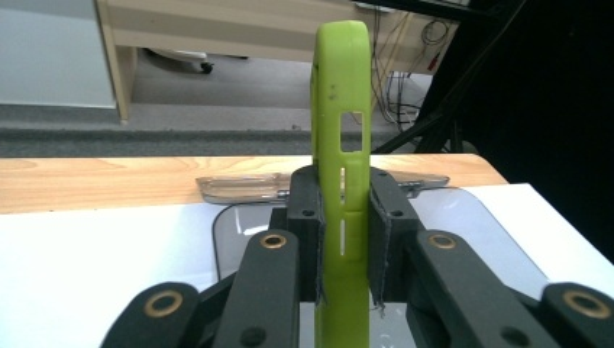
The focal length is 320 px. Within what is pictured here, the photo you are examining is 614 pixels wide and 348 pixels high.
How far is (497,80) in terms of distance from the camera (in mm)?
1256

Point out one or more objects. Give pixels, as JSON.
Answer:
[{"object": "case", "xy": [342, 189]}]

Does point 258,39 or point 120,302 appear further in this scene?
point 258,39

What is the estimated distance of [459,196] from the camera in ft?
0.940

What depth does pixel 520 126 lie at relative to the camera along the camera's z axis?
51.06 inches

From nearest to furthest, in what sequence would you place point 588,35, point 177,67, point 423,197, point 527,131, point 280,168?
1. point 423,197
2. point 280,168
3. point 588,35
4. point 527,131
5. point 177,67

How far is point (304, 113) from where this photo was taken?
1703 millimetres

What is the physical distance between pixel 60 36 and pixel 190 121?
0.536 meters

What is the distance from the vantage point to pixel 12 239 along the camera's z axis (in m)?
0.258

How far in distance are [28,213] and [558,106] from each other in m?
1.499

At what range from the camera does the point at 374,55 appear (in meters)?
1.439

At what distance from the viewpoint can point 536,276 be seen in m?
0.231

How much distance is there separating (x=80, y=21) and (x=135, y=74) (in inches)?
23.79

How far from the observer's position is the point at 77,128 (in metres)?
1.248

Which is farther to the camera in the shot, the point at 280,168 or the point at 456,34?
the point at 456,34

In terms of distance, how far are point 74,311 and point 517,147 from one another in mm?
1530

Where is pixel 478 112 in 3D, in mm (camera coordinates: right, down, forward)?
(740, -266, 1358)

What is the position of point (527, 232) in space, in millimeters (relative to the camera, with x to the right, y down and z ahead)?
(293, 78, 415)
